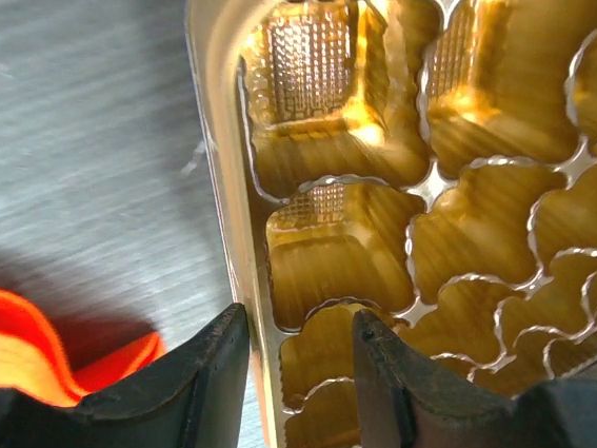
If this photo were flipped top-to-bottom, on which side would the gold tin at (481,153) appear, left or right?
Answer: right
If you covered the right half of this photo with your hand, would most of the gold tin at (481,153) still be visible?
Answer: no
